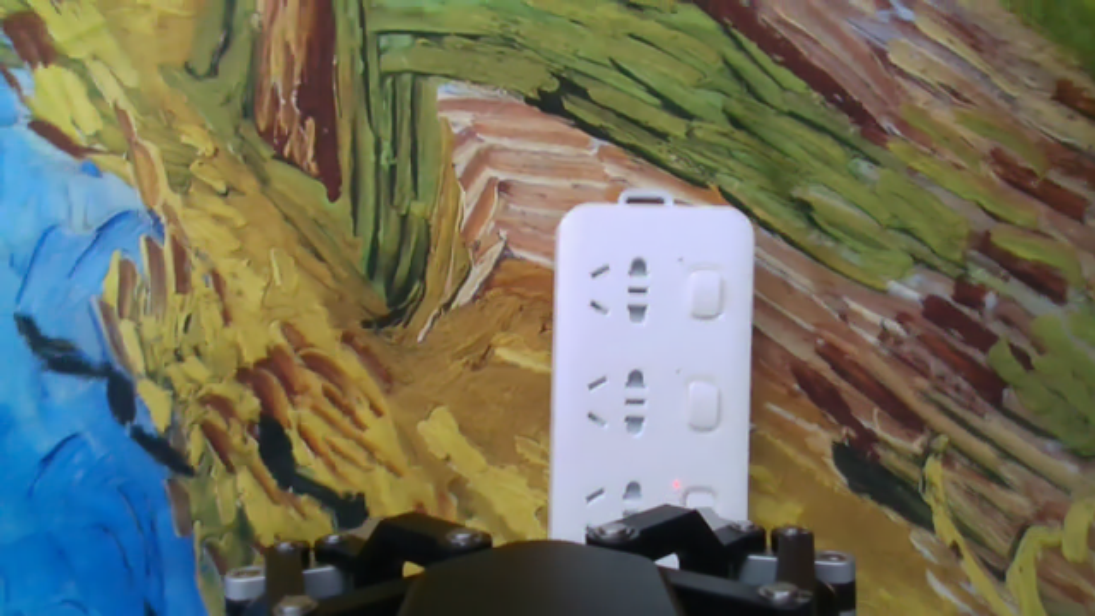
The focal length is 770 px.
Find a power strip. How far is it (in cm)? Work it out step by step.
Location: (652, 255)
Edge pixels: (554, 365), (748, 370)
Size in pixels = sqrt((748 - 554)^2 + (370 - 365)^2) = 194 px
Physical size: about 7.4 cm
Depth = focal length * physical size / size in pixels = 770 * 7.4 / 194 = 29.4 cm
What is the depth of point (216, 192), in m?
0.31
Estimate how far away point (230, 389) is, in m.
0.32
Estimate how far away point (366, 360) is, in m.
0.32
